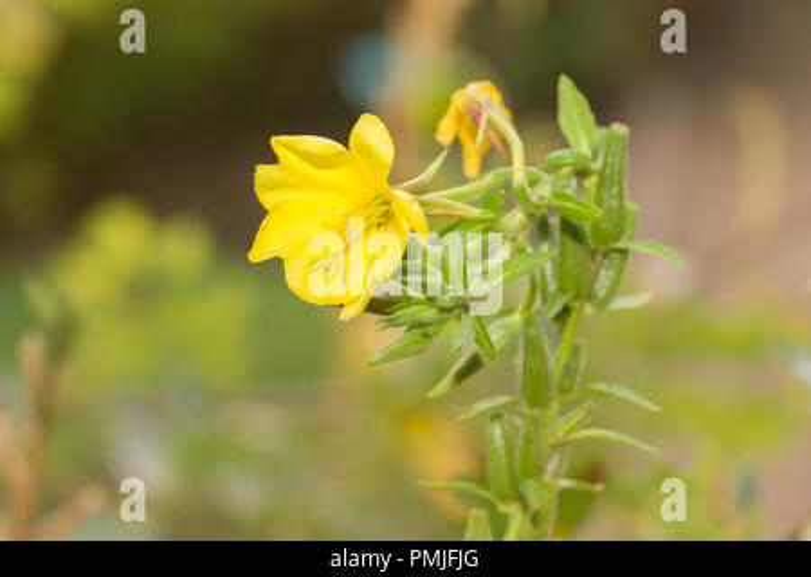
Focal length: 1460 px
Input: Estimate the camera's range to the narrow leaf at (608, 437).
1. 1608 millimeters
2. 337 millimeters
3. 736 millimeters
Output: 2
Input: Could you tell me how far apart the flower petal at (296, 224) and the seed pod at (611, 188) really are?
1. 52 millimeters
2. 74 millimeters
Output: 2
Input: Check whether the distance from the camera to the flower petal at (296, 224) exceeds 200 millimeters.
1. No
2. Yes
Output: 2
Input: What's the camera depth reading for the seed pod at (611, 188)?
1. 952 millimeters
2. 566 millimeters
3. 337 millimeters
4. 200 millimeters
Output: 3
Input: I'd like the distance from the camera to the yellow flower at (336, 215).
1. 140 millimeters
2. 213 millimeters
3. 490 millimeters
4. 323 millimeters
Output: 4
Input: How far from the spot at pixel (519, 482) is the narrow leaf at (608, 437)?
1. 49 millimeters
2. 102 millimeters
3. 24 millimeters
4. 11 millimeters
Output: 3
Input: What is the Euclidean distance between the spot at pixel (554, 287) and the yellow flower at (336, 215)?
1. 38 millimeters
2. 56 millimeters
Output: 2
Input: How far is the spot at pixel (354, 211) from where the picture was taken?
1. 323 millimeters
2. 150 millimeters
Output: 1
